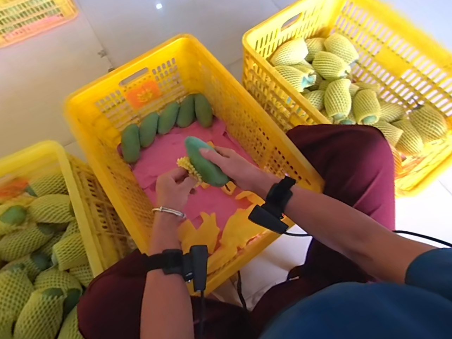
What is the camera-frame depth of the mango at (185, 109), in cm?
89.3
